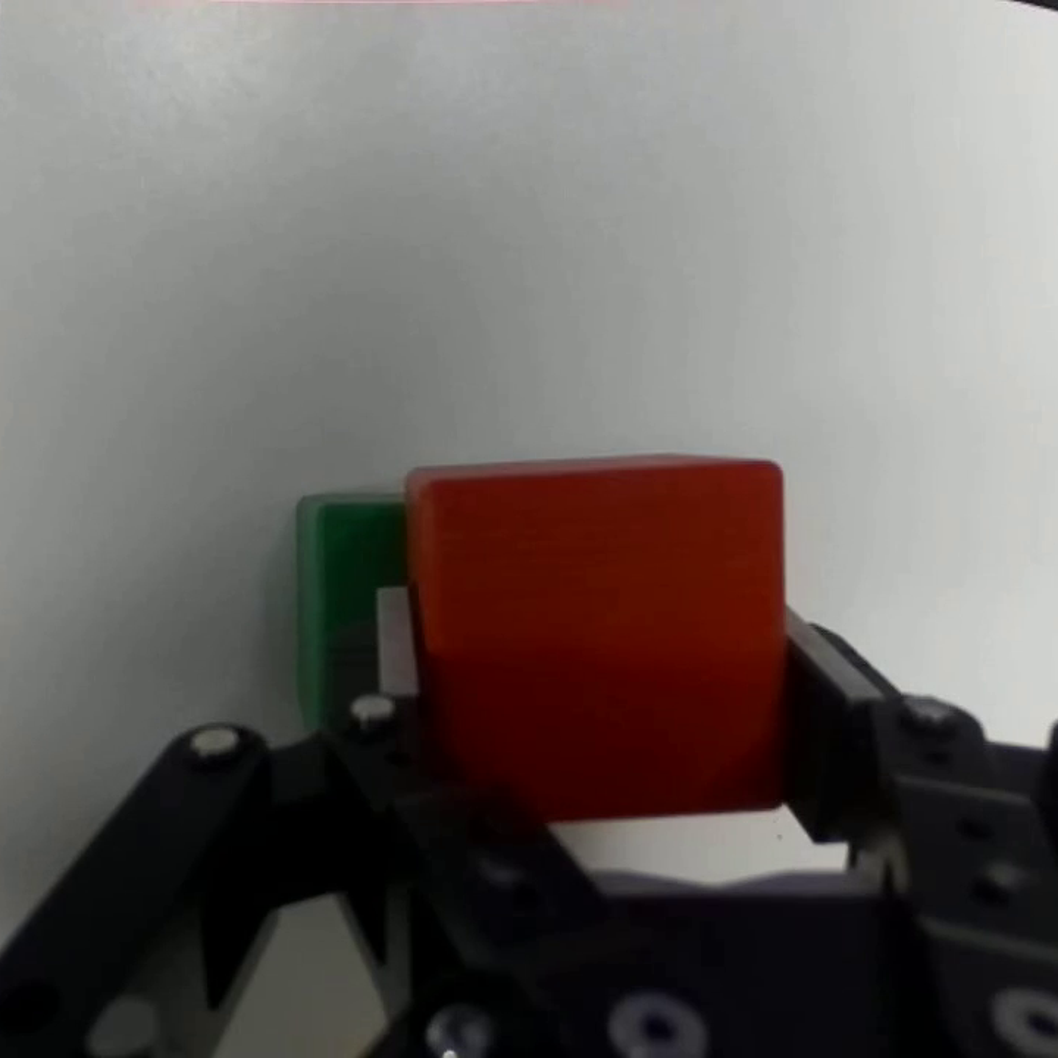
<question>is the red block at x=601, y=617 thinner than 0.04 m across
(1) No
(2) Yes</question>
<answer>1</answer>
